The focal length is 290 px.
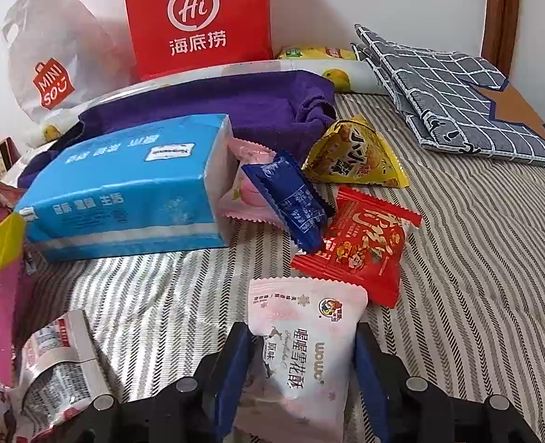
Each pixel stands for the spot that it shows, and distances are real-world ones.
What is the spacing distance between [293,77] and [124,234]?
30.1cm

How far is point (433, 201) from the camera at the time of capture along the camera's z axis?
0.191 metres

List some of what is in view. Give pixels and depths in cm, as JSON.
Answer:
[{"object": "red packet", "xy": [362, 246], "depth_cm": 13.8}, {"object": "pink-and-white snack packet", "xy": [301, 353], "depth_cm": 10.2}, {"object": "blue tissue pack", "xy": [128, 194], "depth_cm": 13.8}, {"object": "grey checked cloth", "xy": [460, 96], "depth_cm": 30.2}, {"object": "yellow triangular packet", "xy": [352, 157], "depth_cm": 17.8}, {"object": "dark blue packet", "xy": [296, 203], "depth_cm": 13.9}]

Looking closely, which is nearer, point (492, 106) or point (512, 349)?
point (512, 349)

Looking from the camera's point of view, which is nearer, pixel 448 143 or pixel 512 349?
pixel 512 349

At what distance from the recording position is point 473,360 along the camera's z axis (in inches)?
3.95

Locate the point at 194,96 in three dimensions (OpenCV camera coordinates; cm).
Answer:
(-11.3, -17.8, 37.1)

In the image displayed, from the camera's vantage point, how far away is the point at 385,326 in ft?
0.401

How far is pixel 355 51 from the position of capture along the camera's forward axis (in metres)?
0.445

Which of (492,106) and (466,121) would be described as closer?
(466,121)

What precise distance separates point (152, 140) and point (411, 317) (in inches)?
6.94

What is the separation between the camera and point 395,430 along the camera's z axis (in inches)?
2.17

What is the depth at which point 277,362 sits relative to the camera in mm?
101

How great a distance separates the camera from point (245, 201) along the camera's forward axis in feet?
0.504

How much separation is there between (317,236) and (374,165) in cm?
7.9

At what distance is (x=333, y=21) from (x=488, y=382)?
0.588 meters

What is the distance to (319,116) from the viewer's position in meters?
0.217

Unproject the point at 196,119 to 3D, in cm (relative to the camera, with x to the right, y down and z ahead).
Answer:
(-5.2, -7.0, 18.2)
